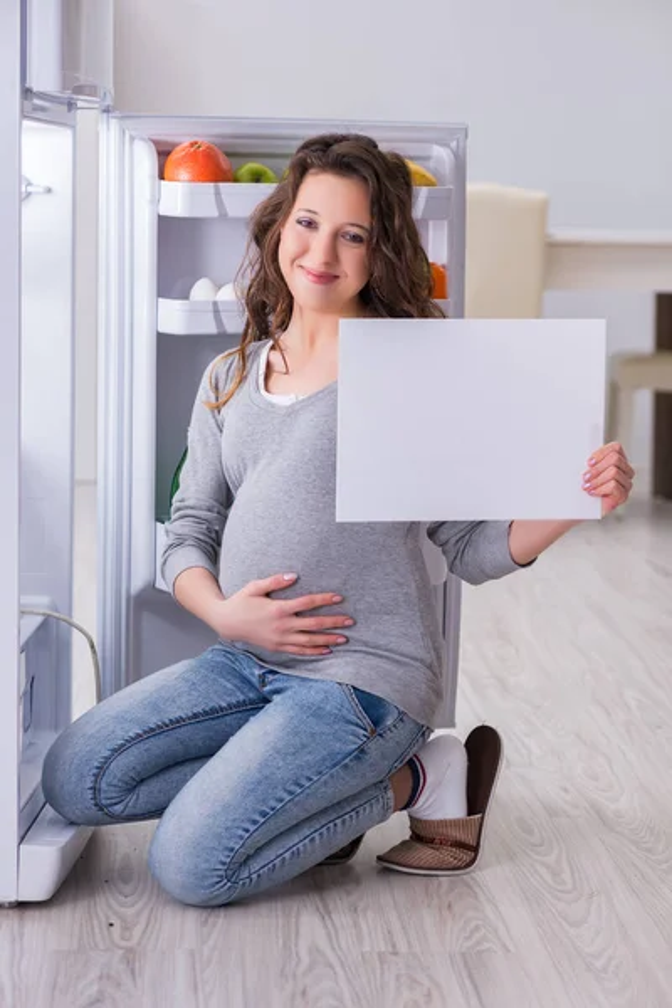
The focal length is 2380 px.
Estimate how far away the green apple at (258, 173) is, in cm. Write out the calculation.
Edge pixels: (234, 174), (276, 175)
True size ≈ 6.8 cm
Size in the image = sqrt((276 - 234)^2 + (175 - 174)^2) = 42 px
Distance = focal length * true size / size in the image = 2380 * 6.8 / 42 = 385.3 cm
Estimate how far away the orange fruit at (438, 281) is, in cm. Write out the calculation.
Edge pixels: (437, 263), (440, 300)
True size ≈ 5.9 cm
Size in the image = sqrt((440 - 437)^2 + (300 - 263)^2) = 37 px
Distance = focal length * true size / size in the image = 2380 * 5.9 / 37 = 379.5 cm
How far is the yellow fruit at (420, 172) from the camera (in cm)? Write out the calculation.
Edge pixels: (404, 159), (436, 185)
True size ≈ 6.6 cm
Size in the image = sqrt((436 - 404)^2 + (185 - 159)^2) = 41 px
Distance = focal length * true size / size in the image = 2380 * 6.6 / 41 = 383.1 cm
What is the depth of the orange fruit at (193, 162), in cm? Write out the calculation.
Edge pixels: (163, 168), (232, 169)
True size ≈ 10.8 cm
Size in the image = sqrt((232 - 163)^2 + (169 - 168)^2) = 69 px
Distance = focal length * true size / size in the image = 2380 * 10.8 / 69 = 372.5 cm
